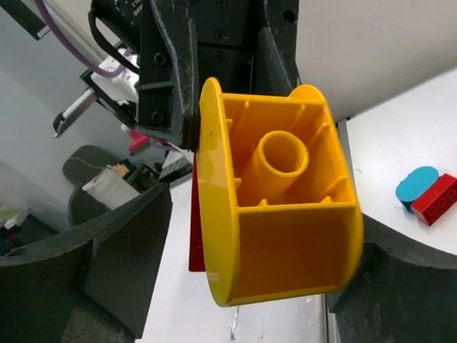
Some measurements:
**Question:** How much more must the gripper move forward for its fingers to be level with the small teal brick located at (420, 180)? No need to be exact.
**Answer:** 17 centimeters

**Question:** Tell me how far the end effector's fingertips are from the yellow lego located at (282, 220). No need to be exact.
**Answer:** 8 centimeters

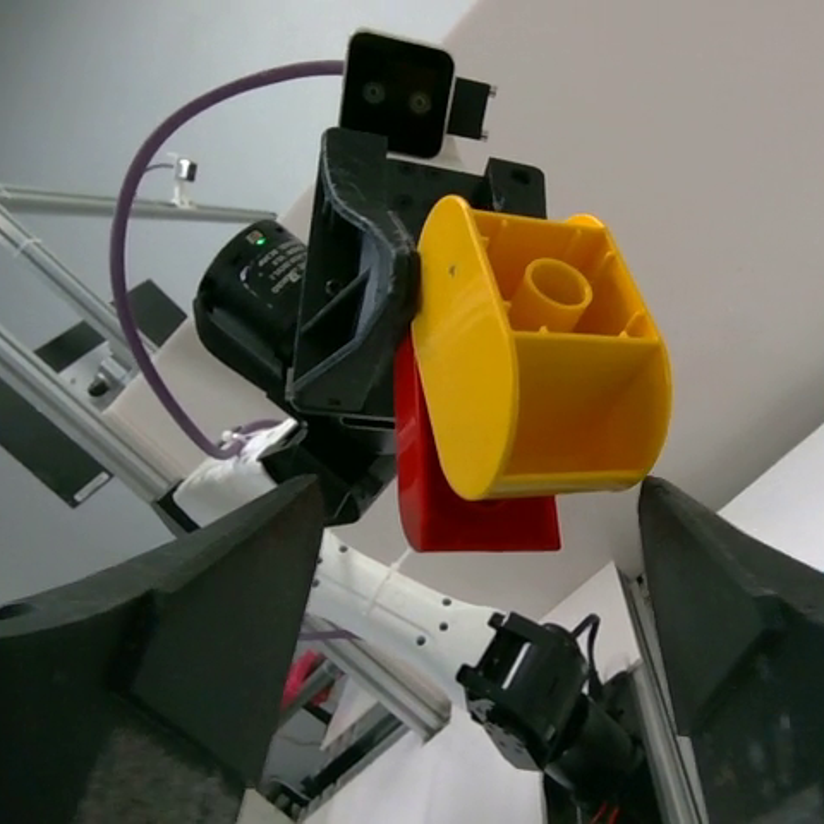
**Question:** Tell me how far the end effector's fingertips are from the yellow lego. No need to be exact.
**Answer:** 5 centimeters

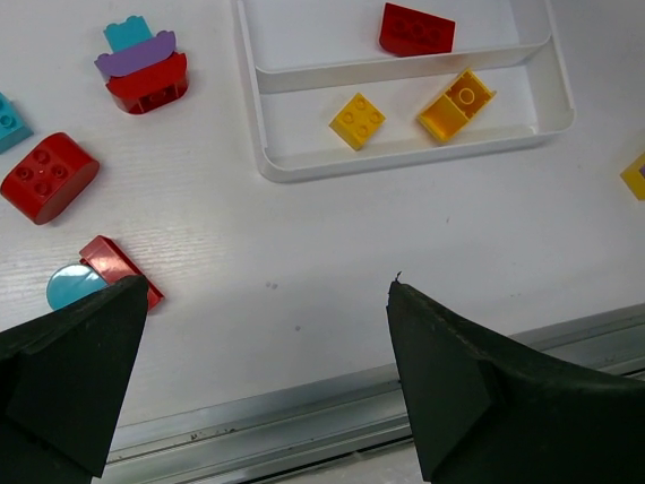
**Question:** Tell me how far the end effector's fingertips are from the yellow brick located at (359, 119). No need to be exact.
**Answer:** 25 centimeters

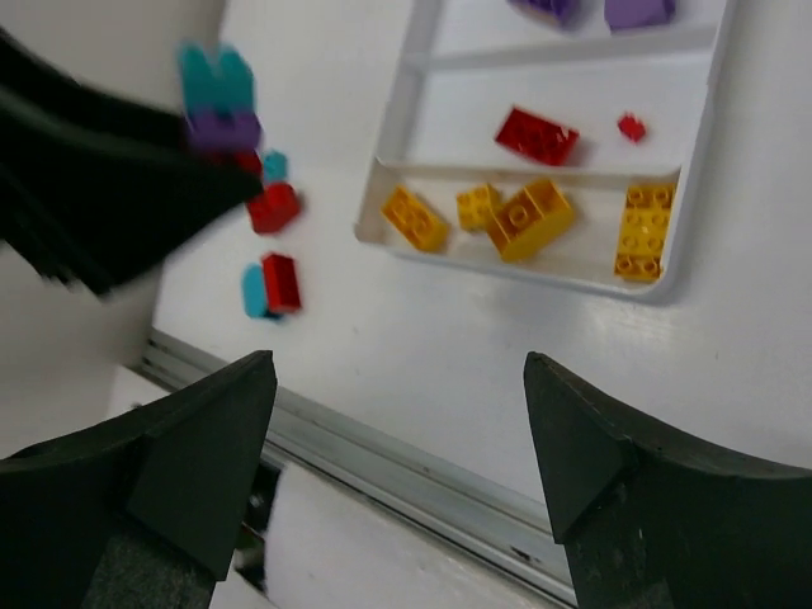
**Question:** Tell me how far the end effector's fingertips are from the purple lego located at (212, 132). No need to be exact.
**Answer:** 14 centimeters

